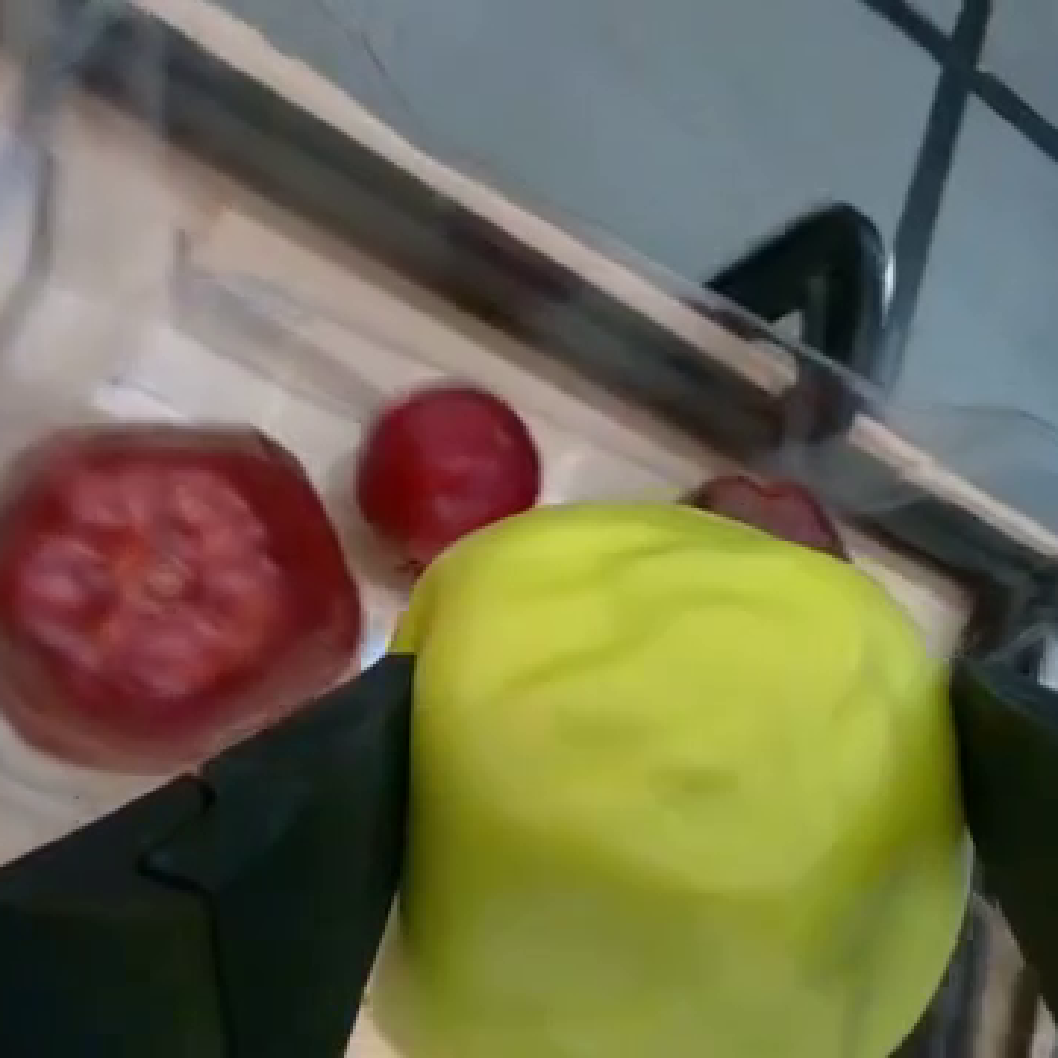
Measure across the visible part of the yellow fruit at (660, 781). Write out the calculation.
True span ≈ 5.3 cm
Edge pixels: (412, 781), (956, 781)
Apparent span = 956 - 412 = 544 px
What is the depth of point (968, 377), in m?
1.641
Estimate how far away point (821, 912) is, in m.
0.084
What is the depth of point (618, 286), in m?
0.302
